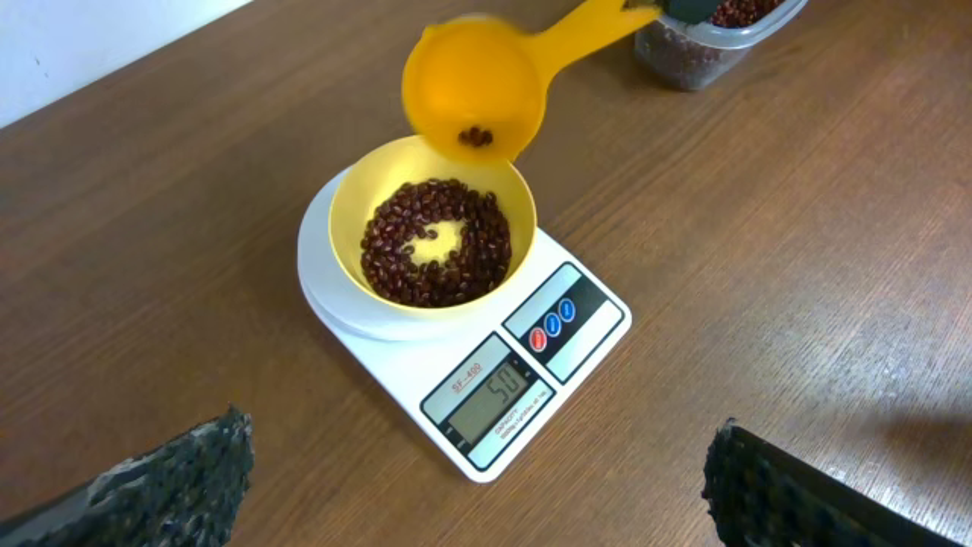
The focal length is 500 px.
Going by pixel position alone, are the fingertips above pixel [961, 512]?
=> yes
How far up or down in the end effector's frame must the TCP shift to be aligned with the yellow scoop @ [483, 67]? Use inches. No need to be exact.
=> 2 inches up
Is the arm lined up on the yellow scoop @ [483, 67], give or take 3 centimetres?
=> no
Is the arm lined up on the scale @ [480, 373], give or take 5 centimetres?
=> no
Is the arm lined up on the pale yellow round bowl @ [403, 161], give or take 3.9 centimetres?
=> no
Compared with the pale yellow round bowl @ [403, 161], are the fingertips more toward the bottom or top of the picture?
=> bottom
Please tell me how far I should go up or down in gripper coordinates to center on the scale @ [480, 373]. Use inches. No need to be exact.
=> 5 inches down
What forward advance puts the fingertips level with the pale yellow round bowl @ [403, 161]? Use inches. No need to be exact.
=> ~10 inches
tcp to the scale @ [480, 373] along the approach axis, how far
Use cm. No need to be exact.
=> ~18 centimetres
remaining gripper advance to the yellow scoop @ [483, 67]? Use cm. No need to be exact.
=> ~17 centimetres
